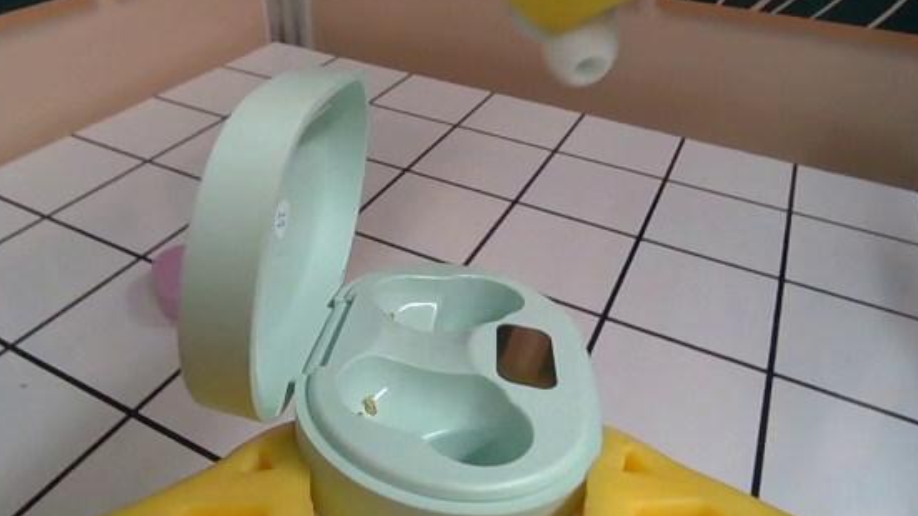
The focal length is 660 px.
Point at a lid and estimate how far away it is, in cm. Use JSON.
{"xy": [277, 203], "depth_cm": 6.5}
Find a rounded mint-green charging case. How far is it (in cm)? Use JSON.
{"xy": [437, 380], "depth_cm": 8.9}
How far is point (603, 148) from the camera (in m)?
0.610
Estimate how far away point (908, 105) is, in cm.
59.6
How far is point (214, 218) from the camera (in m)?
0.064
